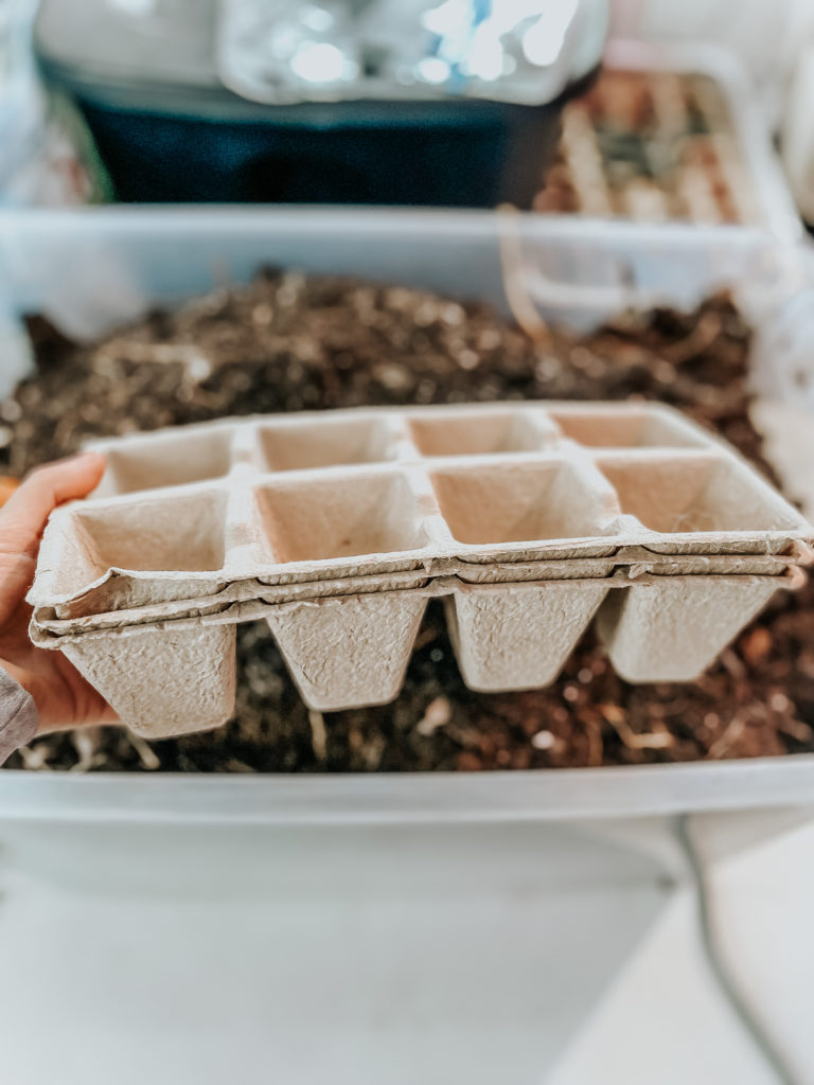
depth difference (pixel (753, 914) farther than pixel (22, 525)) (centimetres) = 4.2
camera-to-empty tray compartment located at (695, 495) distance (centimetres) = 24.7
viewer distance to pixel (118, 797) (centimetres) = 24.8
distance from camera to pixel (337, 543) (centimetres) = 24.2
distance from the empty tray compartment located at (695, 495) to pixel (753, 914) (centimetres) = 13.1
